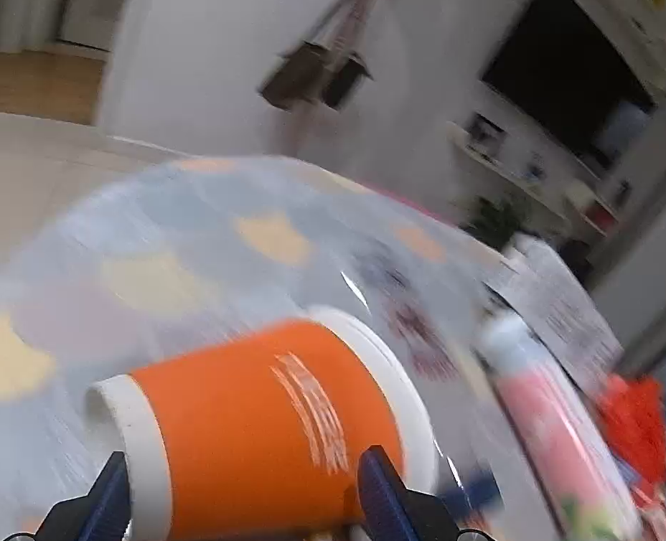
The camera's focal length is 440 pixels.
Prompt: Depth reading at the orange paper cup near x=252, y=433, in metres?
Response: 0.117 metres

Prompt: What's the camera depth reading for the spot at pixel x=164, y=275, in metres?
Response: 0.215 metres

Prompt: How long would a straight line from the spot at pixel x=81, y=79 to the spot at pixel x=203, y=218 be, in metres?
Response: 2.517 metres

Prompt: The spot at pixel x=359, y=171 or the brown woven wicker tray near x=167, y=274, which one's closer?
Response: I can't tell, because I don't see any brown woven wicker tray.

